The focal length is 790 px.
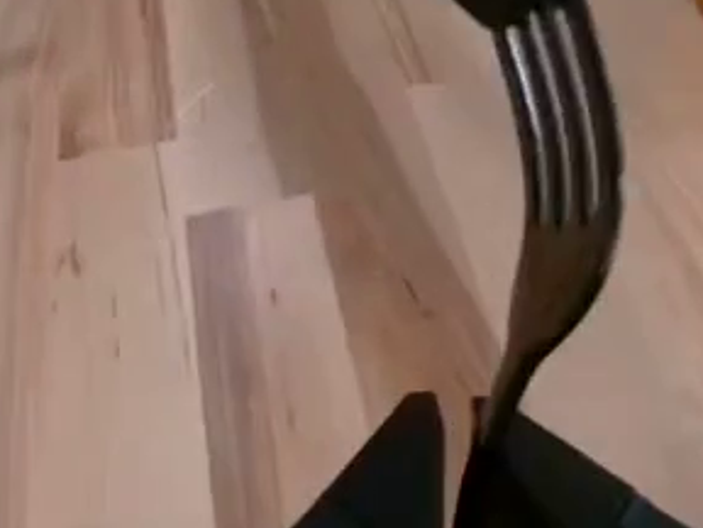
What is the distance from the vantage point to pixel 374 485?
0.248 ft

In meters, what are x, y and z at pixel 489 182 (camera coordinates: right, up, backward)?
(0.048, 0.028, -0.275)

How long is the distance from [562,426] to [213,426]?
9.7cm

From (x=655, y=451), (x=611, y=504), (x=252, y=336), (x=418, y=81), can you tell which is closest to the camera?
(x=611, y=504)

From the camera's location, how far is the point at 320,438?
0.716ft

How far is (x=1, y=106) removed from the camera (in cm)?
31.8

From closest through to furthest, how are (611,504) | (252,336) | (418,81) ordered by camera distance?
(611,504), (252,336), (418,81)

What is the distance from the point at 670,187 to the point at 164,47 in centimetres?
20.8

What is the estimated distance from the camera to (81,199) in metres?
0.283

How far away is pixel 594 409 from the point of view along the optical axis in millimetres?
217

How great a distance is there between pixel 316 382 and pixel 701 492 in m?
0.108

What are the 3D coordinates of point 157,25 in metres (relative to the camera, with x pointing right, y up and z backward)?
(-0.082, 0.101, -0.346)

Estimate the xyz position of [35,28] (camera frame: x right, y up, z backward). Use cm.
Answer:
(-13.5, 10.1, -35.0)

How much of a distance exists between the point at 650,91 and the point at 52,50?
24.3cm

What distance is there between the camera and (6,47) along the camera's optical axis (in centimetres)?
34.2

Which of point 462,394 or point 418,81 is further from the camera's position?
point 418,81

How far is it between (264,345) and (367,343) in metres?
0.031

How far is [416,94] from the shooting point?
0.306m

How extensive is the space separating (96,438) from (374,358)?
0.081 metres

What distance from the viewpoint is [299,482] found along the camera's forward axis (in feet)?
0.690

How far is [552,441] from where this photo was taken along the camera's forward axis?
86mm

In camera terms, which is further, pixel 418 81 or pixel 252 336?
pixel 418 81

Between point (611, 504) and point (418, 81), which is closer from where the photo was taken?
point (611, 504)
